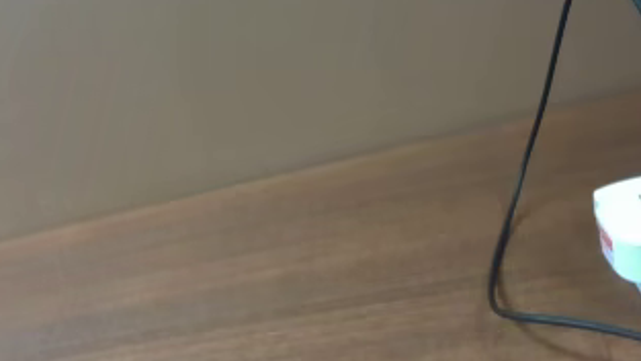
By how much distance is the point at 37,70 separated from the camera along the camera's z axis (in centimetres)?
62.8

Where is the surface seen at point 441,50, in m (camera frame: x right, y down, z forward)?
(0.106, -0.115, 0.590)

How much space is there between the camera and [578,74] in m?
0.591

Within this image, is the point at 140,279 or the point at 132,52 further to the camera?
the point at 132,52

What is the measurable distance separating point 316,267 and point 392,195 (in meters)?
0.104

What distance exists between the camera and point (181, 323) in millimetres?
474

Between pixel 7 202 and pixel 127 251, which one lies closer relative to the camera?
pixel 127 251

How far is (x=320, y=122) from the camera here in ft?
2.075

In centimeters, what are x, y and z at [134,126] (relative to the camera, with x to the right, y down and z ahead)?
(-18.4, -5.4, 64.8)

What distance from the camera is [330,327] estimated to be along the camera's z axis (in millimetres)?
418

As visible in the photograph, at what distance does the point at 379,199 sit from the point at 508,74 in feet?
0.553

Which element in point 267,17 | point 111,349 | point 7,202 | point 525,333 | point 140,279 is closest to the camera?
point 525,333

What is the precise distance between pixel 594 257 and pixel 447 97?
245 mm

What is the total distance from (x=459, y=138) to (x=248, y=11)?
0.221m

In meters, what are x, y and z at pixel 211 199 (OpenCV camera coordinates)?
(-0.108, 0.019, 0.652)

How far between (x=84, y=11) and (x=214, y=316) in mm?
314

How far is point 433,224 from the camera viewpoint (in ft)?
1.603

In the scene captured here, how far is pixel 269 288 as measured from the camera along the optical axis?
481 millimetres

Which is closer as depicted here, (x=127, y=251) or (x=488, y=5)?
(x=488, y=5)

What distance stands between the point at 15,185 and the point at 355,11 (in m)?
0.403

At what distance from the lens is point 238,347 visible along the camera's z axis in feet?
1.408

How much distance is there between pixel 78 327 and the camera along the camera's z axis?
511mm

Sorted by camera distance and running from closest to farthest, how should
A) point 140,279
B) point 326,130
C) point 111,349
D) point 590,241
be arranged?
point 590,241 → point 111,349 → point 140,279 → point 326,130
